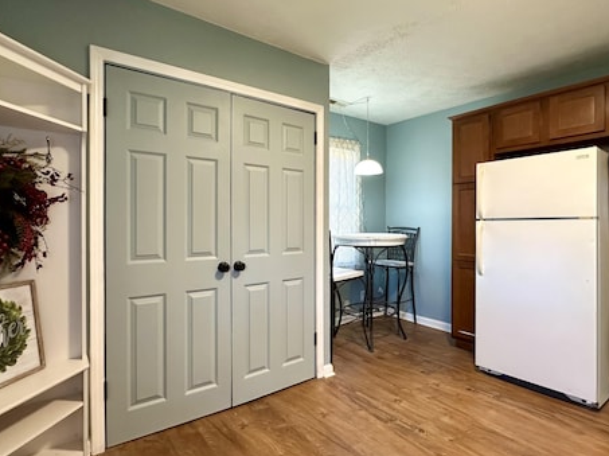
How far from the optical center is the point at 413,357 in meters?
3.11

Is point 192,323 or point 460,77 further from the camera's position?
point 460,77

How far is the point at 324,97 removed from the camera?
2682 mm

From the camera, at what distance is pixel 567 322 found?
2282mm

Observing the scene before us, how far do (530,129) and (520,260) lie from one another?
3.50ft

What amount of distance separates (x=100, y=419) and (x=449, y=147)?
12.8ft

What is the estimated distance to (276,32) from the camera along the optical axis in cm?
226

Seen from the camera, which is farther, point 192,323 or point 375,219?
point 375,219

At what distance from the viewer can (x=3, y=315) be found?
4.73 feet

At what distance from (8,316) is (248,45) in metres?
1.99

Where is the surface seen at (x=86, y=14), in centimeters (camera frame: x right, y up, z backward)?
(-111, 109, -178)

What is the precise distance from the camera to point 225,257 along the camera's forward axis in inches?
87.1

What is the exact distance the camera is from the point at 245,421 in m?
2.12

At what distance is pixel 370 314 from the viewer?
3432 mm

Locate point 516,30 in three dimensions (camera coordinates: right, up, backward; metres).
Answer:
(1.42, 1.32, -2.24)

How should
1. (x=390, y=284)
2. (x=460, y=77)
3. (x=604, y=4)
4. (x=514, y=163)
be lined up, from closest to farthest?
(x=604, y=4)
(x=514, y=163)
(x=460, y=77)
(x=390, y=284)

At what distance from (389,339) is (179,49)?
10.4 feet

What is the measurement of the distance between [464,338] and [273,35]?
3050mm

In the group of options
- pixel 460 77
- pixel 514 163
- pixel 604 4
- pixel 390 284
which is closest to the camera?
pixel 604 4

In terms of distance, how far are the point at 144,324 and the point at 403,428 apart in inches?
63.9

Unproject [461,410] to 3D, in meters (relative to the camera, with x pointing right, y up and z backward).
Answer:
(1.03, -1.19, -2.22)

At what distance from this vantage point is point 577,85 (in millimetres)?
2432

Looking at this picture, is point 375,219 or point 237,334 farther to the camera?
point 375,219
